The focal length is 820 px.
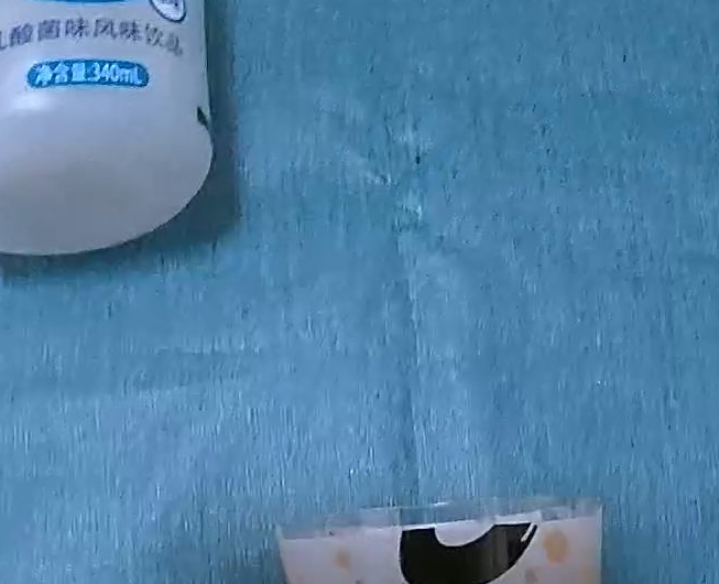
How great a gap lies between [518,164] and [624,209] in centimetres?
2.9

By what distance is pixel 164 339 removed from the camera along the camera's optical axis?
180 millimetres

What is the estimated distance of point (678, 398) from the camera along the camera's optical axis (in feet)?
0.600

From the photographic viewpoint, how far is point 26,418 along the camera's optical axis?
0.173 meters

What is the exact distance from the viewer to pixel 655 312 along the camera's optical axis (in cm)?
18.9

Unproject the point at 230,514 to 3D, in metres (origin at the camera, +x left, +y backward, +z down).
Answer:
(0.028, -0.169, 0.046)

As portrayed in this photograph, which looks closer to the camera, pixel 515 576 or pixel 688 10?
pixel 515 576

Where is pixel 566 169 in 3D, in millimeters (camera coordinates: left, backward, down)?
(-50, -200, -32)

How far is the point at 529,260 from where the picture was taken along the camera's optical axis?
0.627ft

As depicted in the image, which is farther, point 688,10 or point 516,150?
point 688,10

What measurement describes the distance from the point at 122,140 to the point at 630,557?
138 mm

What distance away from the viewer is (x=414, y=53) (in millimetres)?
208

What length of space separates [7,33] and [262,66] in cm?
8.0

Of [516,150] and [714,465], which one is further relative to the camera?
[516,150]

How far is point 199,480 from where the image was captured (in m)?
0.171

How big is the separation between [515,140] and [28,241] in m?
0.116

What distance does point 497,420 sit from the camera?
178 millimetres
